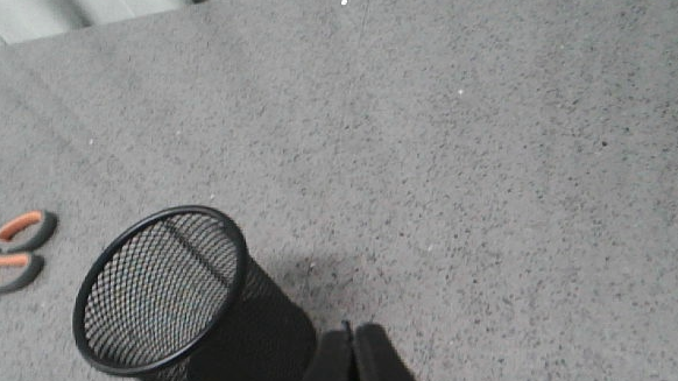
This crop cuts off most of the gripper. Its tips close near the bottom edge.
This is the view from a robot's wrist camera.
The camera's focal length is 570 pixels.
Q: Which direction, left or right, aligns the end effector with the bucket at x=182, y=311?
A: left
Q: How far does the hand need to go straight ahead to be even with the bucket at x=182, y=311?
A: 19.7 cm
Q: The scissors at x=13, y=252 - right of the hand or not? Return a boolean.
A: false
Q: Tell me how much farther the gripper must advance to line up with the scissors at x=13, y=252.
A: 32.7 cm
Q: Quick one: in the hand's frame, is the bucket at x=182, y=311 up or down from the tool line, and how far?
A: down: 9.9 cm
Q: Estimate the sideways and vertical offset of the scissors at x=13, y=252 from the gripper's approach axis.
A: left: 26.9 cm; down: 11.8 cm
